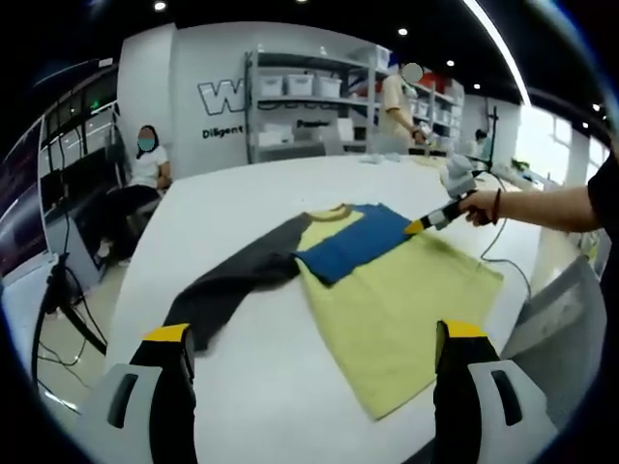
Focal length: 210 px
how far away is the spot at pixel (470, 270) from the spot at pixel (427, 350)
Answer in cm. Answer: 22
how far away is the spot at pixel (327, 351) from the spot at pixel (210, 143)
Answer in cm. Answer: 268
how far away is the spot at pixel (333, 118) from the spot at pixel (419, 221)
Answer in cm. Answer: 294
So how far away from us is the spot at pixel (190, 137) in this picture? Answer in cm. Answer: 201
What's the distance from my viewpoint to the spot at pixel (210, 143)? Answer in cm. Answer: 218
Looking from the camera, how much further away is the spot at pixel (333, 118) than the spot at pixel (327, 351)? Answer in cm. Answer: 259
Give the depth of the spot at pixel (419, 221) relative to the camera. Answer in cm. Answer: 40
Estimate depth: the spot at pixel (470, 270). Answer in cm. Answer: 32
